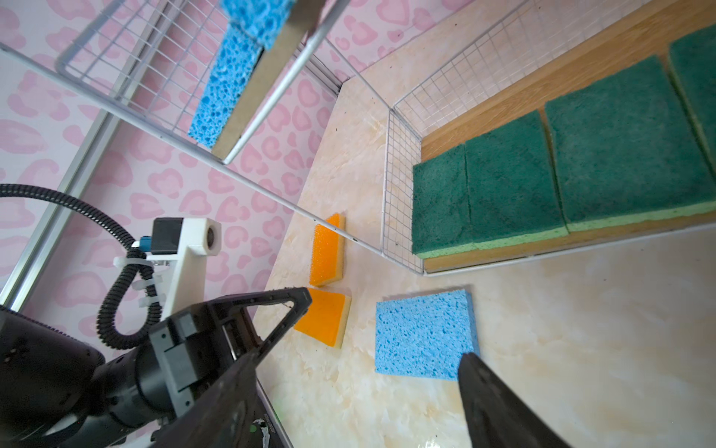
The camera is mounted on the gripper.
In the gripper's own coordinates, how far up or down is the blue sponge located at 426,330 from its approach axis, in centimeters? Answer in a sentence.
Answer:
The TCP, moving up or down in the gripper frame to center on the blue sponge located at 426,330, needs to go 12.5 centimeters down.
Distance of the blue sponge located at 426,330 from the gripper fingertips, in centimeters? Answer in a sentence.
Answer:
The separation between the fingertips and the blue sponge located at 426,330 measures 19.5 centimeters.
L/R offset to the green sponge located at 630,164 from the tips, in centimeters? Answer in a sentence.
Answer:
The left/right gap between the gripper fingers and the green sponge located at 630,164 measures 19.3 centimeters right.
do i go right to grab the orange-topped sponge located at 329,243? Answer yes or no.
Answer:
no
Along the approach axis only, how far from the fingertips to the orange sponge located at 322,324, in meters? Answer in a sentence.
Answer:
Along the tool axis, the orange sponge located at 322,324 sits beyond the tool tip by 0.223 meters.
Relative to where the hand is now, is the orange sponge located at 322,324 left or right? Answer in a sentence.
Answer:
The orange sponge located at 322,324 is positioned to the gripper's left.
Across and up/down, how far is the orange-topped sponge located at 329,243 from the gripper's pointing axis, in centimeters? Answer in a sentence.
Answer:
Aligning the claw with the orange-topped sponge located at 329,243 in the end effector's frame takes 4.3 centimeters left and 14.1 centimeters down.
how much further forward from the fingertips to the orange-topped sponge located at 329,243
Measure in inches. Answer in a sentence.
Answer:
The axial distance from the jaws to the orange-topped sponge located at 329,243 is 12.8 inches.
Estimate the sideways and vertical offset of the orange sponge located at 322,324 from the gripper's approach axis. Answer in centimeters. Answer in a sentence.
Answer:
In the tool frame, pointing the fingers straight at the orange sponge located at 322,324 calls for a shift of 5.0 centimeters left and 21.7 centimeters down.
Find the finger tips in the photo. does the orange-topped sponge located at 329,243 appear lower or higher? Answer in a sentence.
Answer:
In the photo, the orange-topped sponge located at 329,243 appears higher than the finger tips.
